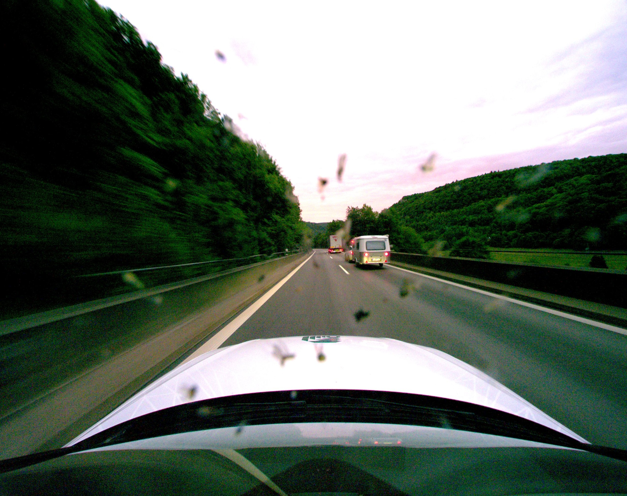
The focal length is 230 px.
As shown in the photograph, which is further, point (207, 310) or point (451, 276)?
point (451, 276)

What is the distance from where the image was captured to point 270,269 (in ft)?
42.3

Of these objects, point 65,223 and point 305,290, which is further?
point 305,290

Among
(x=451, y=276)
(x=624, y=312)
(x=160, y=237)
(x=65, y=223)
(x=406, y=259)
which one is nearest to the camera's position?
(x=624, y=312)

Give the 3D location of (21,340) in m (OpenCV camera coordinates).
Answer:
(-2.70, 0.84, 2.14)

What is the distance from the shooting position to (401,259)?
17758 mm

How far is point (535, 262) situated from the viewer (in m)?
7.18

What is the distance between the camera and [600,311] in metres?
4.61

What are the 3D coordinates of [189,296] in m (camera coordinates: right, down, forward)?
(-2.70, 1.03, 4.94)

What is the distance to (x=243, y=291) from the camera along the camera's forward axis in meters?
7.83

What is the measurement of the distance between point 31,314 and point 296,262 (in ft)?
67.6

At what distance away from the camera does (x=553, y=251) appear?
6.37 meters

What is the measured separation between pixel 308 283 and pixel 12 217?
8.81 metres

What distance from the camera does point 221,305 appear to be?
233 inches

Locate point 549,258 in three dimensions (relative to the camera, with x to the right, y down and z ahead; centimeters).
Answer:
(641, 33, 649)

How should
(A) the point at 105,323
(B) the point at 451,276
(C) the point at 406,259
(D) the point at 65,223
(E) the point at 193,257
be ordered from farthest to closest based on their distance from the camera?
(C) the point at 406,259 > (E) the point at 193,257 > (B) the point at 451,276 > (D) the point at 65,223 > (A) the point at 105,323

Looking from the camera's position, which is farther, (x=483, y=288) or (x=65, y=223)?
(x=483, y=288)

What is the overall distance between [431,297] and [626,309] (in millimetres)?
3548

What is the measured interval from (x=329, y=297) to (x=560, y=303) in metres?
5.53

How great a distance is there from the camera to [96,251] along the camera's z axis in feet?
21.8

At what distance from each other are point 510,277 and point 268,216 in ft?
137

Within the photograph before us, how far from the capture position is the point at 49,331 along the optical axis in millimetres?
2365

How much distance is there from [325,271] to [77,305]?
40.0 feet
